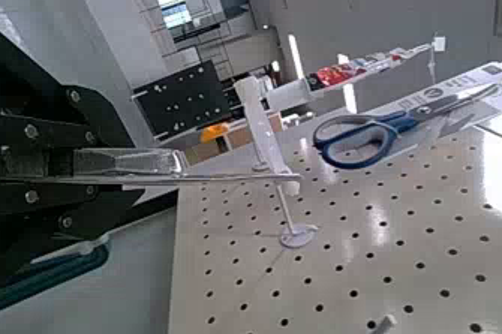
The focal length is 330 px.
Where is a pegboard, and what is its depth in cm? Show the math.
Position in the image: (183, 101)
Edge pixels: (145, 116), (221, 87)
Apparent span = √((221 − 145)² + (116 − 87)²) = 81 px
Real span ≈ 107.0 cm
Depth = focal length × real span / apparent span = 330 × 107.0 / 81 = 435.9 cm
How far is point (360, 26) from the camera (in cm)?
343.0
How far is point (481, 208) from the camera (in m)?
0.290
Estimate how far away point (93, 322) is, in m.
0.351
